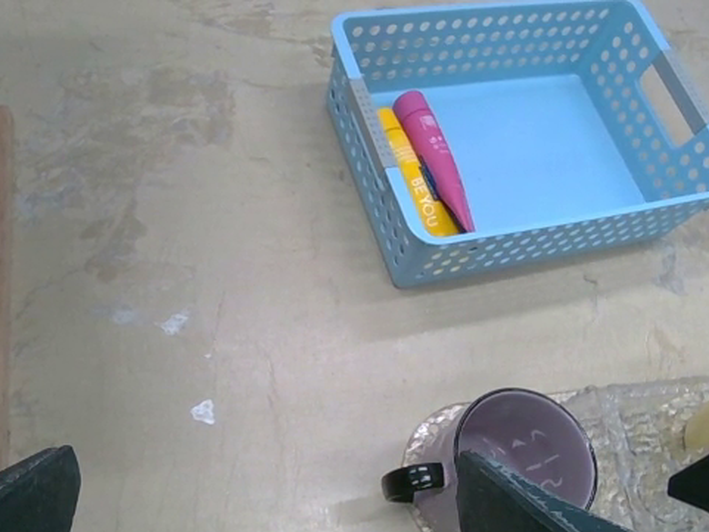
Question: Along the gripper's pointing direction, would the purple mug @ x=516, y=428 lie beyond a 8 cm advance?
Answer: yes

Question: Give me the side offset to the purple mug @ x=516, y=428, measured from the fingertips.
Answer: About 14.7 cm right.

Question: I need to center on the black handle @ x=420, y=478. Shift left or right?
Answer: Looks like right.

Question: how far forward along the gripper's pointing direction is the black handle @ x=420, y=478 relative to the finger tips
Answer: Close to 11.2 cm.

